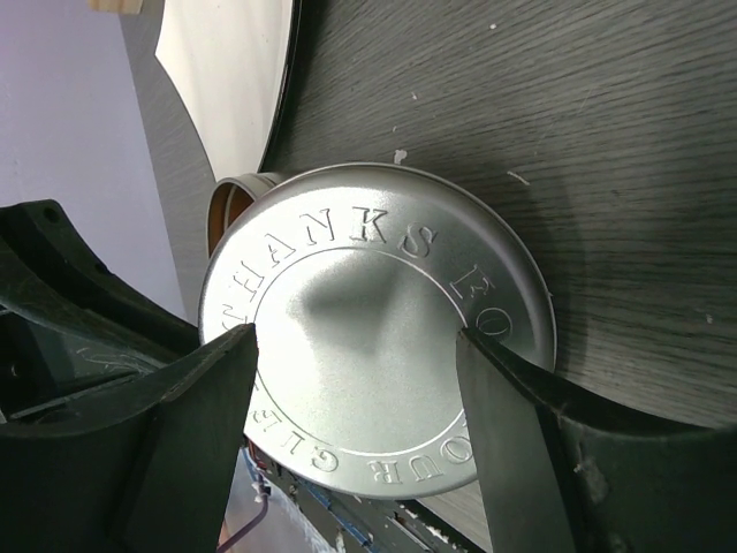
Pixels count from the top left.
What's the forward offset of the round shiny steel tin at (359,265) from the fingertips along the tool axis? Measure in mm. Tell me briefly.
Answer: 18 millimeters.
